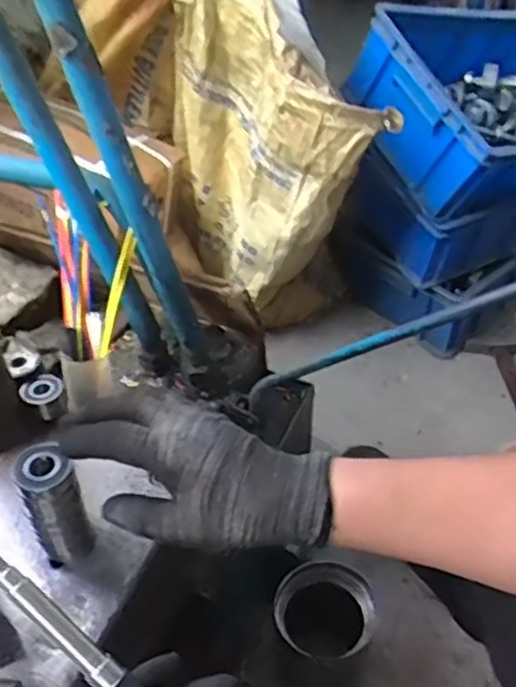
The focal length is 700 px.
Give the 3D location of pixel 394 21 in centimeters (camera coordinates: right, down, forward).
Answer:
(20.9, -48.5, 111.0)

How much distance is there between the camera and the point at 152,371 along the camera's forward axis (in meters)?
0.769

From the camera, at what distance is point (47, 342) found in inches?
31.72

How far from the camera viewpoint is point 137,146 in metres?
1.157

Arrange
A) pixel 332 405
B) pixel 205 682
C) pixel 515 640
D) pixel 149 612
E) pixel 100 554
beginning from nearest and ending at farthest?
pixel 205 682, pixel 515 640, pixel 100 554, pixel 149 612, pixel 332 405

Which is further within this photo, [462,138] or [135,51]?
[135,51]

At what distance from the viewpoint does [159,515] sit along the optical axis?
439 mm

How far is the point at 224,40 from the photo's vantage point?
1.047m

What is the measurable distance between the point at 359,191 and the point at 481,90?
258mm

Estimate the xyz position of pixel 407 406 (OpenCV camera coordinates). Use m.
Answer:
(0.266, 0.113, 1.224)

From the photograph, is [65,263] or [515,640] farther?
[65,263]

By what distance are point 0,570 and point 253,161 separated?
2.658ft

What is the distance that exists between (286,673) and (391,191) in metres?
0.769

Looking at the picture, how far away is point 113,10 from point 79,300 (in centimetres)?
65.6

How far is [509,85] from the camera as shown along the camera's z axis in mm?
1224

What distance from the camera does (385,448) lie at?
1.138 meters

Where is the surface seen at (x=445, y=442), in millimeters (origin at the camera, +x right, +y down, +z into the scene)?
(328, 173, 1190)

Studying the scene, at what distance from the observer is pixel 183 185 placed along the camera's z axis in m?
1.239

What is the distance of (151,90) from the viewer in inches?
49.57

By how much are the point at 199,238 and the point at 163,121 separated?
0.219 metres

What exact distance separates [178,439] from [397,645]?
62.7 centimetres

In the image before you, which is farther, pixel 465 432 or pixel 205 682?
pixel 465 432

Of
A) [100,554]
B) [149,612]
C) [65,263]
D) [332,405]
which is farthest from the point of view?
[332,405]
